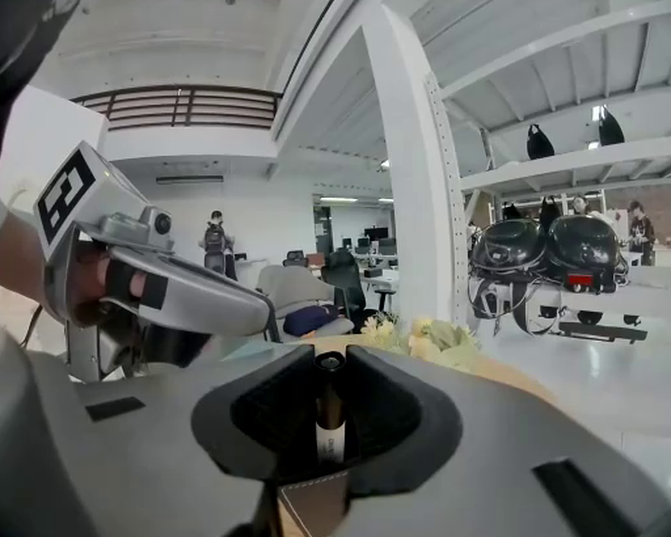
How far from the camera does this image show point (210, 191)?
328.7 cm

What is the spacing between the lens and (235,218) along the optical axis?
11.740ft

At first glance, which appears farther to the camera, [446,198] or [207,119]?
[207,119]

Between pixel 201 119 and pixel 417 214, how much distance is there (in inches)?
134.60

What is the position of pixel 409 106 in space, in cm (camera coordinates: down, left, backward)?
(-70.0, -32.9, -67.8)

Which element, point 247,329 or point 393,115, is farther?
point 393,115

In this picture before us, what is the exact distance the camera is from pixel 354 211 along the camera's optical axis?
505.3 cm

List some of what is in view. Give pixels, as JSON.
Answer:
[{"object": "marker", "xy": [329, 413]}]

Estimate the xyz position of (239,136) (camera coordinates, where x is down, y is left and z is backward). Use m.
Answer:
(-1.974, 1.456, -2.436)

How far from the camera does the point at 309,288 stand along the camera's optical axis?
1417mm

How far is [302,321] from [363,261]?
163.53 inches

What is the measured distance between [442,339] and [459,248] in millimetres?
658

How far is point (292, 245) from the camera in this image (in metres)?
4.208

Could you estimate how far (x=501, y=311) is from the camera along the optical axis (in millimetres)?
596

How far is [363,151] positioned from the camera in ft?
10.689

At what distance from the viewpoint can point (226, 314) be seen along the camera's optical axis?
107mm

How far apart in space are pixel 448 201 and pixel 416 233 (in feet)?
0.670

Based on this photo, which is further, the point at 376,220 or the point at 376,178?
the point at 376,220
